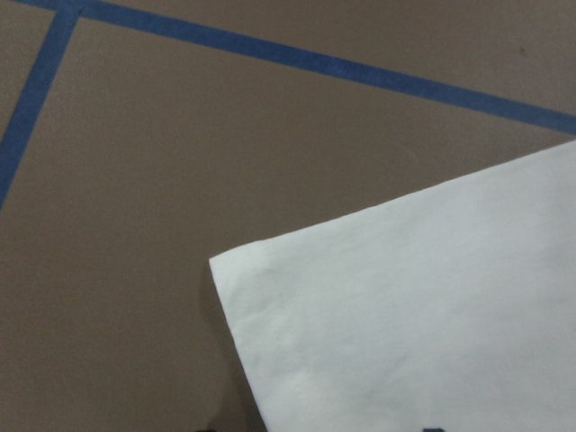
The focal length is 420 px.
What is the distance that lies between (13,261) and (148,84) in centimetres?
8.7

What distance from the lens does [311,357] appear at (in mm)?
154

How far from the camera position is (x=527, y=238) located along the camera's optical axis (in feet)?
0.573

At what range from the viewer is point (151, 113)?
0.566 feet

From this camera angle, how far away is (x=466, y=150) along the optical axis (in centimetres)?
18.2

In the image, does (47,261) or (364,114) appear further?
(364,114)

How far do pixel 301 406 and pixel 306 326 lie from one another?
0.028m

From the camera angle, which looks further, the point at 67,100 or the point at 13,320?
the point at 67,100

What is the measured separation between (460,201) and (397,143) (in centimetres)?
3.6

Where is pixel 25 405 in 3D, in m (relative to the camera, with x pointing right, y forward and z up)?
(-0.090, 0.142, -0.064)

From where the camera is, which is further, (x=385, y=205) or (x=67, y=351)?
(x=385, y=205)

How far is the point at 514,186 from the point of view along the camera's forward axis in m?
0.180

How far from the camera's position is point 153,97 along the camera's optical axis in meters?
0.174

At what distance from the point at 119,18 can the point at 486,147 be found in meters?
0.170

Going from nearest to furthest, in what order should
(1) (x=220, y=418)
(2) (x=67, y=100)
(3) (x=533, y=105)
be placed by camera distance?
(1) (x=220, y=418) → (2) (x=67, y=100) → (3) (x=533, y=105)

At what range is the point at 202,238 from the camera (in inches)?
6.38

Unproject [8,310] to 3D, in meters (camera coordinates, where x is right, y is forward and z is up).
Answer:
(-0.100, 0.149, -0.033)

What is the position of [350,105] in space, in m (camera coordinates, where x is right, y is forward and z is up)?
(0.027, 0.182, 0.049)

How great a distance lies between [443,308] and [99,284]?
0.430 ft

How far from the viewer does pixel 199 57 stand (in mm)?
181

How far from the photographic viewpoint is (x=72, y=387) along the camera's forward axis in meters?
0.145

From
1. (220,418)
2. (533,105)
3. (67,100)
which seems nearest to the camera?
(220,418)

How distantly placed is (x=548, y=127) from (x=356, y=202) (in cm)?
9.8
